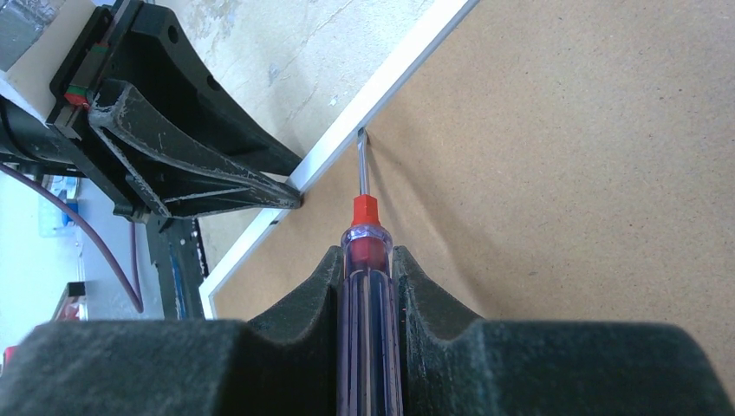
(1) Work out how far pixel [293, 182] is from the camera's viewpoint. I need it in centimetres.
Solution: 25.6 cm
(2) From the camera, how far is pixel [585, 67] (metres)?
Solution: 0.139 m
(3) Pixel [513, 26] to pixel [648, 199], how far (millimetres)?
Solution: 89 mm
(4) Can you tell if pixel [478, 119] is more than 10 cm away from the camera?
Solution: yes
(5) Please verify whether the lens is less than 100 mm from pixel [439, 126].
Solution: no
